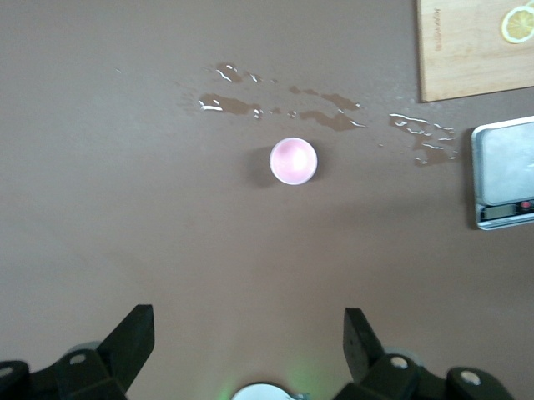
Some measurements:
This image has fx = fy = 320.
the pink cup distance along gripper axis: 40.4 cm
vertical aim offset for the pink cup, gripper frame: 10.6 cm up
lateral correction for the pink cup: right
